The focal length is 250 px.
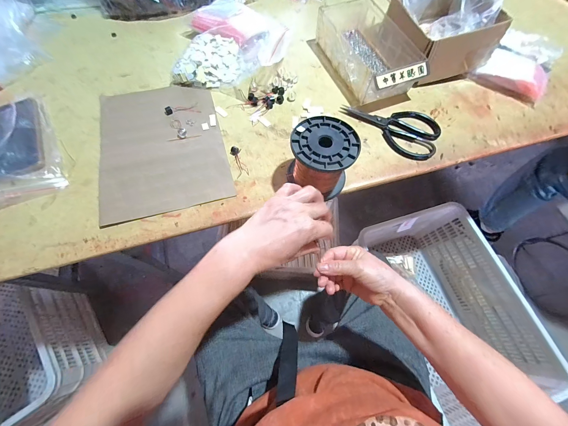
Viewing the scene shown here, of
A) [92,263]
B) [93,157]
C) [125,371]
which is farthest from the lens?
[92,263]

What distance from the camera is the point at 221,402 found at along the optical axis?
0.444 m

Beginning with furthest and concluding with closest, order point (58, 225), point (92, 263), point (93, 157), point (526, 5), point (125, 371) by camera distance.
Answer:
point (92, 263) > point (526, 5) > point (93, 157) > point (58, 225) > point (125, 371)

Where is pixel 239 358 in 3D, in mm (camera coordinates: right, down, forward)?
(-87, 281, 479)

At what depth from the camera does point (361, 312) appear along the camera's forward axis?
55.4 cm

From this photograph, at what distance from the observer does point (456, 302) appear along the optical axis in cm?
105.5

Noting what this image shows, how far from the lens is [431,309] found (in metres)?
0.326

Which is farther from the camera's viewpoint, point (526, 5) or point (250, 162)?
point (526, 5)

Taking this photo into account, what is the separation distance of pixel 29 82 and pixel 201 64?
352mm

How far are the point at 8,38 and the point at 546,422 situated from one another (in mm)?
1053

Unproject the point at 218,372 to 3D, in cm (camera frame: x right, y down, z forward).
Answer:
(-12.5, 30.5, 47.4)

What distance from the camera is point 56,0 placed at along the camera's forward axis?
595 millimetres

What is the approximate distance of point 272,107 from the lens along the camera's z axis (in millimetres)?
488

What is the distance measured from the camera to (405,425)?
10.54 inches

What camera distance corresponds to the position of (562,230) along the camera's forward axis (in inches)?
50.71

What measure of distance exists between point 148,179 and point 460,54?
632 millimetres

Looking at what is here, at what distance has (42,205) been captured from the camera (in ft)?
1.270

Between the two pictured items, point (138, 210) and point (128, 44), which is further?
point (128, 44)

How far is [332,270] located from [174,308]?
0.682 feet

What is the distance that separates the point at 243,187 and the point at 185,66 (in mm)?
286

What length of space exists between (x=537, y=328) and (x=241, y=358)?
90.1cm

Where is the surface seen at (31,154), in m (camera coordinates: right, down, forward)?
(-0.416, -0.097, 0.407)
